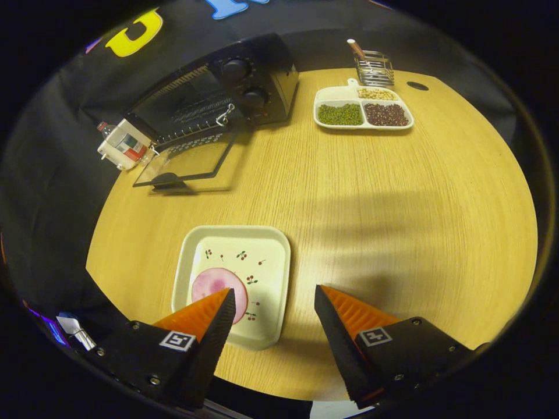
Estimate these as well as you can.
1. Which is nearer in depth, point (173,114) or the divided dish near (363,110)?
the divided dish near (363,110)
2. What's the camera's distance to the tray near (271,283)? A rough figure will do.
about 18 cm
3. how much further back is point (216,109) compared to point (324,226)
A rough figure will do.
about 14 cm
